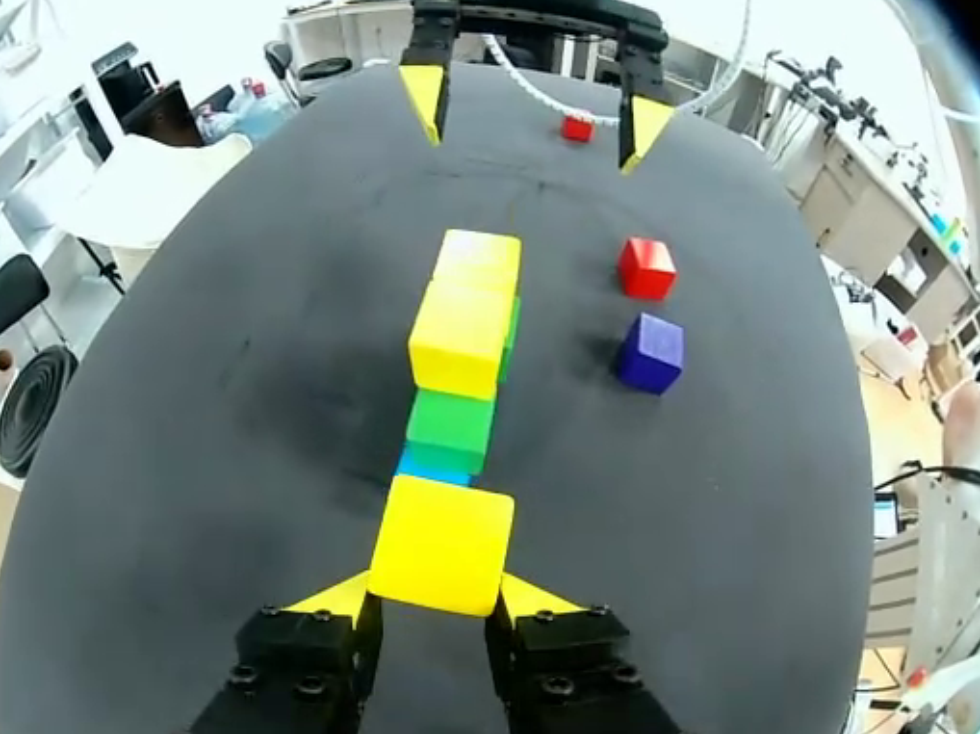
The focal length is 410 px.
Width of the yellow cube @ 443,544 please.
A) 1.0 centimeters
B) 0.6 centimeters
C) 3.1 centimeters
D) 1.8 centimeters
C) 3.1 centimeters
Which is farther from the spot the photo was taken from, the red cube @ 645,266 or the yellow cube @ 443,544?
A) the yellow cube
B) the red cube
B) the red cube
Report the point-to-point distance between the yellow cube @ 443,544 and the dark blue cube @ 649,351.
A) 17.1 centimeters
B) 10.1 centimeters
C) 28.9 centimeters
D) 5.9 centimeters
A) 17.1 centimeters
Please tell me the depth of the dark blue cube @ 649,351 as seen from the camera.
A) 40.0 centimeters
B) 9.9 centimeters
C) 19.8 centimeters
C) 19.8 centimeters
